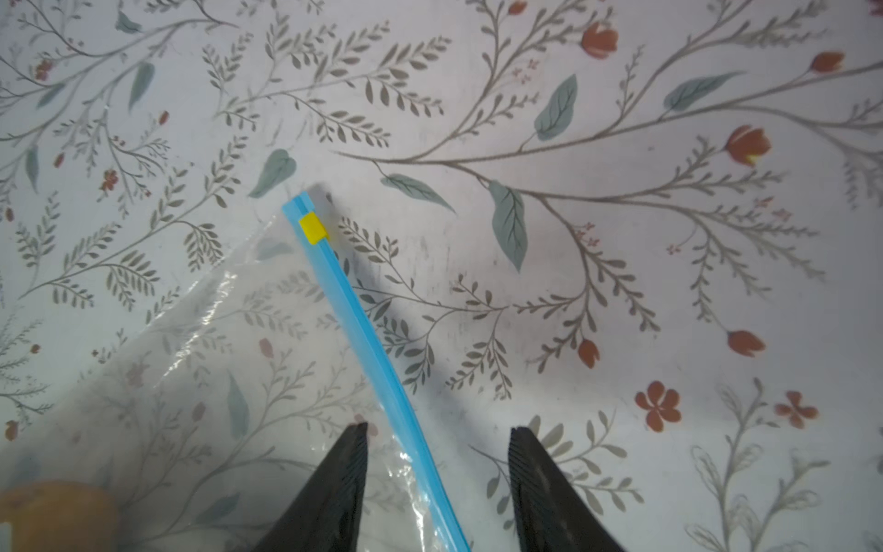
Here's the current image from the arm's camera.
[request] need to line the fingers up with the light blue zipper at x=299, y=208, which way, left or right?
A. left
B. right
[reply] A. left
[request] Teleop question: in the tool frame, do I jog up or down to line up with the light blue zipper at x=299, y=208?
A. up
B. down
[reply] A. up
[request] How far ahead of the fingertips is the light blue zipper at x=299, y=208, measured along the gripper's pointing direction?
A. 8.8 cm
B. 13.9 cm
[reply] A. 8.8 cm
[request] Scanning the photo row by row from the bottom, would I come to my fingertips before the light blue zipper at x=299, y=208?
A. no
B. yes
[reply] B. yes
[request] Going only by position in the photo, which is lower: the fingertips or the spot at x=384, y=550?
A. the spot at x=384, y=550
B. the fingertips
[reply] A. the spot at x=384, y=550
